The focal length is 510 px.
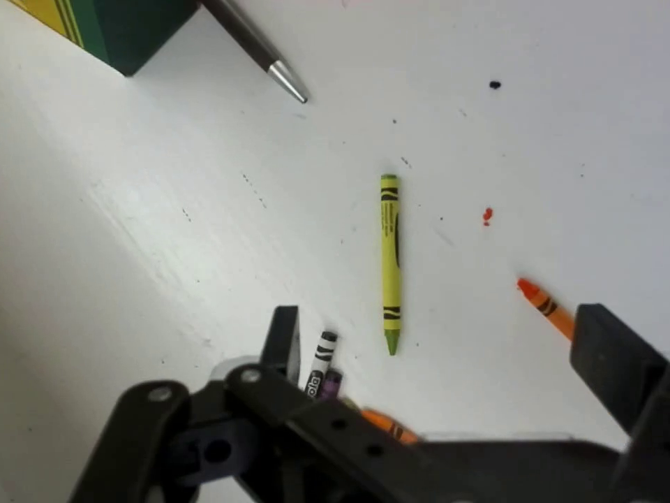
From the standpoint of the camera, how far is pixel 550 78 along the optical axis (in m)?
0.252

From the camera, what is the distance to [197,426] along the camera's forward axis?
0.357 ft

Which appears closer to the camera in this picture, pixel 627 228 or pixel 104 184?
pixel 627 228

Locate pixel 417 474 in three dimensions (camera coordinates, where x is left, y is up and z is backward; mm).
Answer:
(-12, -33, -76)

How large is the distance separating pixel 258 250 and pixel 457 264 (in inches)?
4.06

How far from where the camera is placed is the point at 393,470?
79mm

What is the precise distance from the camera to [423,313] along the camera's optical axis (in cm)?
25.9

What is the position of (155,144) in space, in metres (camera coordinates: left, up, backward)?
(0.098, 0.058, -0.280)

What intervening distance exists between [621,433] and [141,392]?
23.2 centimetres

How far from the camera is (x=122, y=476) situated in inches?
3.35

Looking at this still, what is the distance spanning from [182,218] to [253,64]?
0.296 ft

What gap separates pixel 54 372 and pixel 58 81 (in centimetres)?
16.2

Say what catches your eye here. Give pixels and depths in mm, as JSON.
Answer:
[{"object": "pen", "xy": [252, 45], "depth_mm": 264}, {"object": "yellow-green crayon", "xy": [391, 258], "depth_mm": 255}, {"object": "orange crayon", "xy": [544, 307], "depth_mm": 247}]

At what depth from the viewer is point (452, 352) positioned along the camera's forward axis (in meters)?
0.256

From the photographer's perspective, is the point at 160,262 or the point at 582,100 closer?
the point at 582,100

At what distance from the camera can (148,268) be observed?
10.99 inches

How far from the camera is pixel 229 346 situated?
0.272 meters
